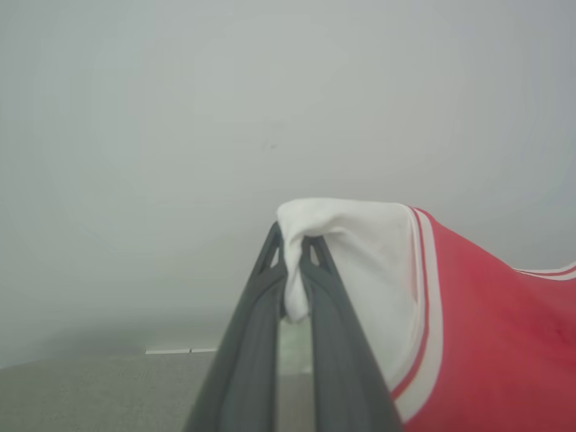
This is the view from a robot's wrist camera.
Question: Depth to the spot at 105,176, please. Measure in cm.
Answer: 42.8

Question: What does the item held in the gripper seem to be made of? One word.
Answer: Fabric

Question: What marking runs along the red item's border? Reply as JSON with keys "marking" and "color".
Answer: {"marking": "stripe", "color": "white"}

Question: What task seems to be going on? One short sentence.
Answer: The gripper seems to be picking up or handling a piece of cloth.

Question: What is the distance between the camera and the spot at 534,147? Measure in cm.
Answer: 42.6

